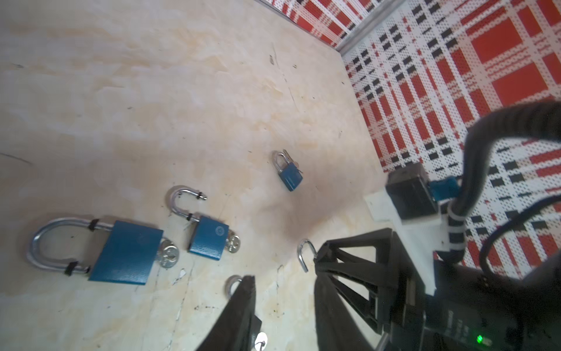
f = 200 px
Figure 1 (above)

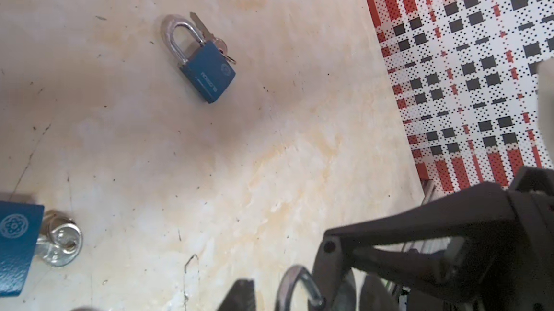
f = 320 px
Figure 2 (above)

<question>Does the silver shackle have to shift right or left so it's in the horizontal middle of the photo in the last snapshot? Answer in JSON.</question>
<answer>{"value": "right"}</answer>
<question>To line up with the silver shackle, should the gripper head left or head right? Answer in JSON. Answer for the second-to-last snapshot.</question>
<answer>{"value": "left"}</answer>
